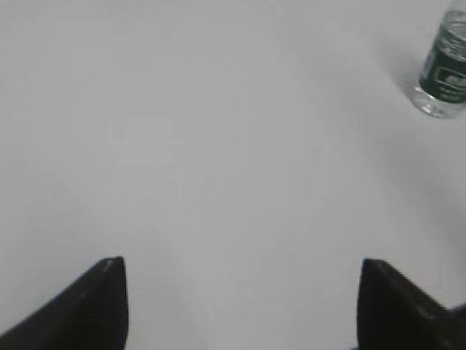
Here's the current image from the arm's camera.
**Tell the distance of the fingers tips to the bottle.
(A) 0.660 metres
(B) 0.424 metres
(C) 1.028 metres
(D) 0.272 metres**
(B)

